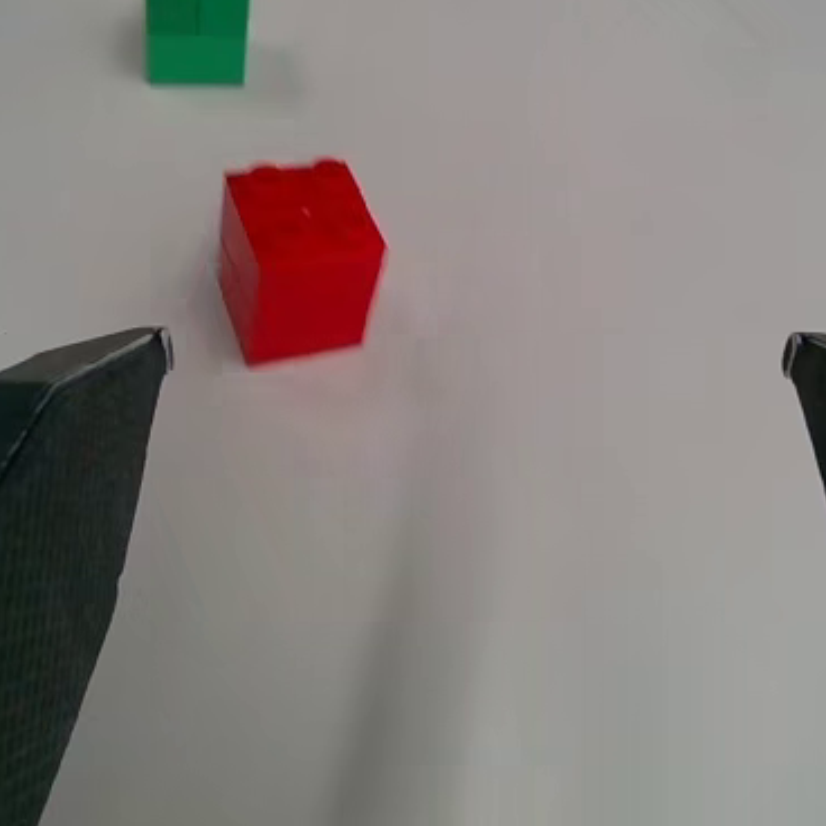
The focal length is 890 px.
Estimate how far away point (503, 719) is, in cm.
17.3
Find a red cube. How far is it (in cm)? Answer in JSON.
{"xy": [299, 265], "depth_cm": 19.8}
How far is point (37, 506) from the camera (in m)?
0.067
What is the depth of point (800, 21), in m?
0.412
